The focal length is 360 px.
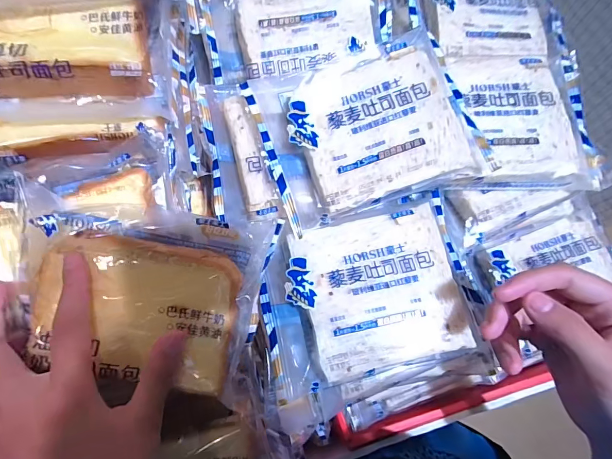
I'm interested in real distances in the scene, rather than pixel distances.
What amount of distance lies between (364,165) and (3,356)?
0.234 meters

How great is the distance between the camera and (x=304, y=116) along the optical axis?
249 millimetres

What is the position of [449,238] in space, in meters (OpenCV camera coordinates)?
(0.105, 0.008, 0.275)

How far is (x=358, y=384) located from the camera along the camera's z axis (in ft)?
0.785

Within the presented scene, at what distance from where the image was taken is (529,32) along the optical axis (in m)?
0.336

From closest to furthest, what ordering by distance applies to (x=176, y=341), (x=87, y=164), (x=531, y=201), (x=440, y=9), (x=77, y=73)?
(x=176, y=341), (x=77, y=73), (x=87, y=164), (x=531, y=201), (x=440, y=9)

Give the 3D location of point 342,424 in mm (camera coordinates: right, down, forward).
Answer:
(33, 177, 316)

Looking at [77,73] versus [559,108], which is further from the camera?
[559,108]

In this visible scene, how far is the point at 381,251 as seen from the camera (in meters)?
0.249

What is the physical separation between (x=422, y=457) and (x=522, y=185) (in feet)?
0.827

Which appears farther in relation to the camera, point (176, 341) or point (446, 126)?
point (446, 126)

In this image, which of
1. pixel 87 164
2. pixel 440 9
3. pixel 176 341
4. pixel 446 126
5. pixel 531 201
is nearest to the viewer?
pixel 176 341

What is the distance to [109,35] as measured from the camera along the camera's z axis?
0.705 feet

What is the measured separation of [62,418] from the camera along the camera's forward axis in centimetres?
14.7

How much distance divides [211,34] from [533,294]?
285mm

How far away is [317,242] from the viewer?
0.819 feet

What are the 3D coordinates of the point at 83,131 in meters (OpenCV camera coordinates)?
(-0.144, -0.063, 0.224)

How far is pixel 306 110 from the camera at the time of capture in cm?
25.3

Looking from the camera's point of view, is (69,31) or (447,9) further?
(447,9)

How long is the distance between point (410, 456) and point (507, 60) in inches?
13.54

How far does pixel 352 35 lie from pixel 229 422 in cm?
29.5

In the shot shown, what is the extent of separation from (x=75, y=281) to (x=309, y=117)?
7.00 inches

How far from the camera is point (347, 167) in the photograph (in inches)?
9.79
